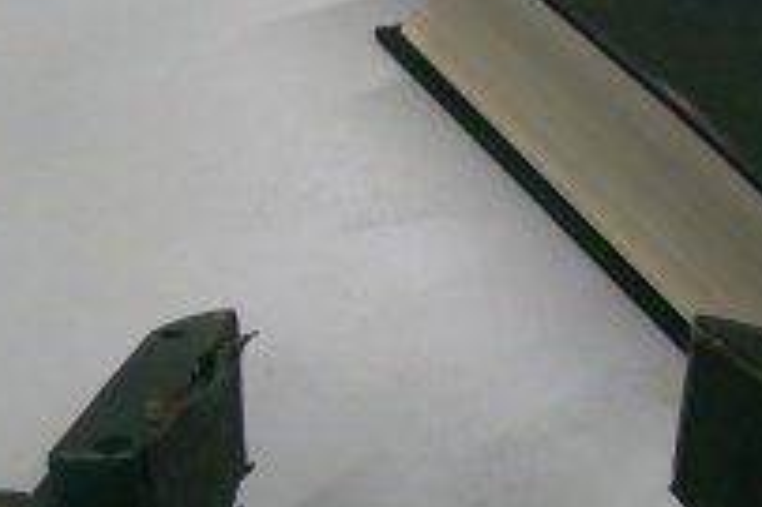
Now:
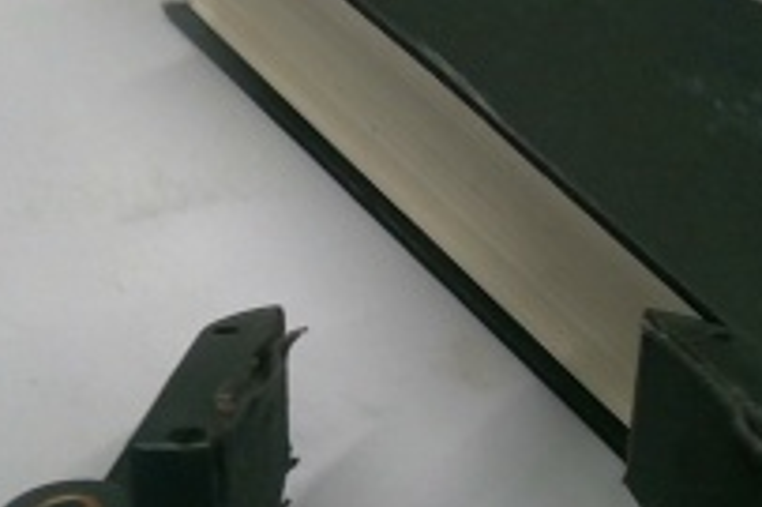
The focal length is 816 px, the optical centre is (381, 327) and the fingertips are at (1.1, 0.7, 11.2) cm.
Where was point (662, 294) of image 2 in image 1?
out of view
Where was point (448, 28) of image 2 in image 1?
[682, 66]
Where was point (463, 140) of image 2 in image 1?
[680, 173]
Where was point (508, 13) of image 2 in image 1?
[743, 56]
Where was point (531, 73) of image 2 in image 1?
out of view
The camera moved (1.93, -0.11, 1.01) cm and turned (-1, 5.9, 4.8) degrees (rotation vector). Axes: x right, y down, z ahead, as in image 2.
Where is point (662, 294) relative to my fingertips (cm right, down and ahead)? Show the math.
In image 1: out of view, so can't triangulate
Depth by eye ≈ 9.2 cm
Right of the camera = (x − centre x) × depth ÷ focal length = (662 − 381) × 9.2 ÷ 816 = 3.2 cm
Down from the camera = (y − centre y) × depth ÷ focal length = (294 − 327) × 9.2 ÷ 816 = -0.4 cm
From the fingertips = (right, down, depth) − fingertips = (3.2, -0.4, 9.2) − (1.1, 0.7, 11.2) = (2.1, -1.1, -2.0) cm
If I closed now, would that point be between the fingertips? maybe
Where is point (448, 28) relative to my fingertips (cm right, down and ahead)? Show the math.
In image 1: (682, 66)
Lens distortion: small
Corrected for the turn = (682, 66) rotated by (1, -5.9, -4.8) degrees = (569, 38)
Shift in x = 569 − 448 = 121 px
Pixels from centre = 569 − 381 = 188 px
Depth = (focal length × move right − pixels from centre × move ahead) ÷ shift = (816 × 1.93 − 188 × 1.01) ÷ 121 = (1574.88 − 189.88) ÷ 121 = 1385 ÷ 121 = 11.4 cm
Right of the camera = (x − centre x) × depth ÷ focal length = (448 − 381) × 11.4 ÷ 816 = 0.9 cm
Down from the camera = (y − centre y) × depth ÷ focal length = (28 − 327) × 11.4 ÷ 816 = -4.2 cm
From the fingertips = (right, down, depth) − fingertips = (0.9, -4.2, 11.4) − (1.1, 0.7, 11.2) = (-0.2, -4.9, 0.2) cm
If I closed now, would that point be between the fingertips? no
